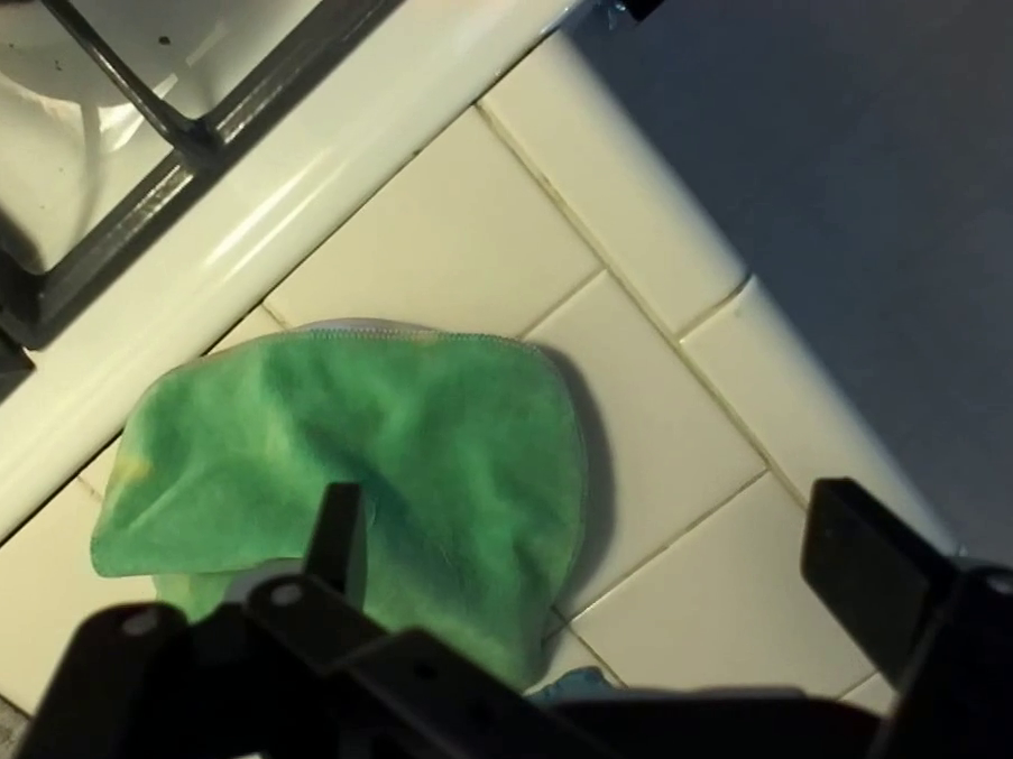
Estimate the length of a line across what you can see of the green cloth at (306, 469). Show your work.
Real size: about 18.3 cm
Endpoints: (125, 431), (582, 528)
Size in the image = sqrt((582 - 125)^2 + (528 - 431)^2) = 467 px
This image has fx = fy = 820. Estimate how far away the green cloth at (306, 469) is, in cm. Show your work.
Depth = focal length * real size / size in the image = 820 * 18.3 / 467 = 32.1 cm
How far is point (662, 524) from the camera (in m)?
0.352
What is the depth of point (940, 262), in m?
1.275
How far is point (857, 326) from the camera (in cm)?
131.3
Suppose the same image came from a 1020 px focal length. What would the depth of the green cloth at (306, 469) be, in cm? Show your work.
Depth = focal length * real size / size in the image = 1020 * 18.3 / 467 = 40.0 cm
